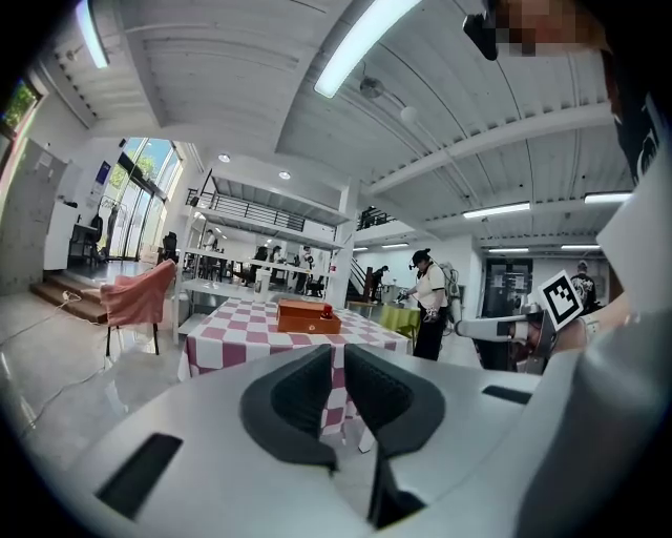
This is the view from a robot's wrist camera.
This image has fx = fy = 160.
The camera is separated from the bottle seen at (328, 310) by 2.0 feet.
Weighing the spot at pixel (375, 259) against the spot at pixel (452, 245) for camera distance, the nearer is the spot at pixel (452, 245).
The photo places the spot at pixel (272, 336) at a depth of 1.5 feet.
